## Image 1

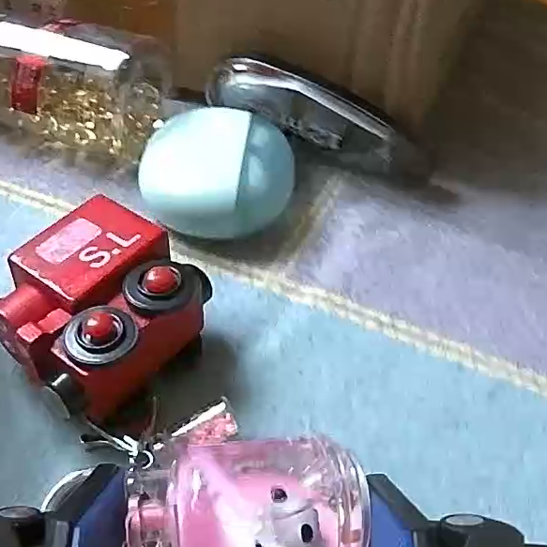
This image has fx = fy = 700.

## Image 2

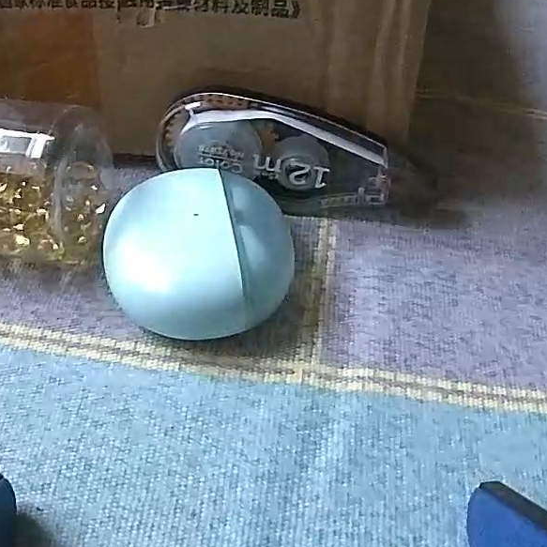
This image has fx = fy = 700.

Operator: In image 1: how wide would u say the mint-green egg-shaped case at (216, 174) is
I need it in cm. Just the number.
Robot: 5.2
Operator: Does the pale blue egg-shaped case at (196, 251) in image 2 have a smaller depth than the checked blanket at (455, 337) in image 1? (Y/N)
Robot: Y
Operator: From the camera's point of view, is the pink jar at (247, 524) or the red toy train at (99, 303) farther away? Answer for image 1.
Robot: red toy train
